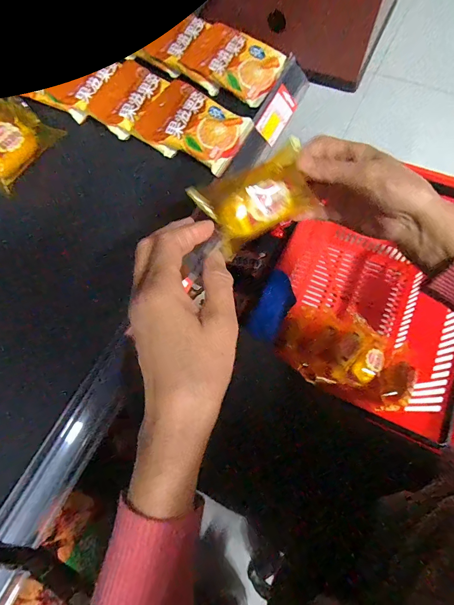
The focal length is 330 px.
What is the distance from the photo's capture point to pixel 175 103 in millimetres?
428

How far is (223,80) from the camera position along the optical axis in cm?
44.9

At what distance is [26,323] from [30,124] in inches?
10.73

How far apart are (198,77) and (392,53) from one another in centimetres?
69.7

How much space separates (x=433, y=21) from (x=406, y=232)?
737 mm

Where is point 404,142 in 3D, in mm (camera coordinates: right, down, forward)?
(521, -471, 960)

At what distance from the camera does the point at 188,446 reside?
0.200m

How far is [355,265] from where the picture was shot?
31.07 inches

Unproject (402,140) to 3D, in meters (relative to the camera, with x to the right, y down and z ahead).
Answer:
(0.514, -0.476, 0.959)

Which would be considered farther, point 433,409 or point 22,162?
point 433,409

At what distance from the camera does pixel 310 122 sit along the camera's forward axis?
3.762 feet

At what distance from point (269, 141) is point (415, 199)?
9.43 inches

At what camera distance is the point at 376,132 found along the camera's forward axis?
1013 mm

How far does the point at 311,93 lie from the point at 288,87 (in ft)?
2.445

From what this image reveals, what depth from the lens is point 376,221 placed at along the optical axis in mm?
311

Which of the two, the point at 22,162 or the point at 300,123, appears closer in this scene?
the point at 22,162

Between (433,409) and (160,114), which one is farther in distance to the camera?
(433,409)

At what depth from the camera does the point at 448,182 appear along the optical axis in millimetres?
588

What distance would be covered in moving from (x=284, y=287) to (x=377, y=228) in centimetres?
24.6

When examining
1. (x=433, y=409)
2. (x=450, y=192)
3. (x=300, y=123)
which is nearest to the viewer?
(x=433, y=409)

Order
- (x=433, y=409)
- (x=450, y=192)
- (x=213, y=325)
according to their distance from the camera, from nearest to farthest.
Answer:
(x=213, y=325), (x=433, y=409), (x=450, y=192)

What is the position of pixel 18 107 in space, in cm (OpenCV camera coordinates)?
(-27.1, -25.4, 42.4)

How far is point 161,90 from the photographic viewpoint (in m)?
0.435
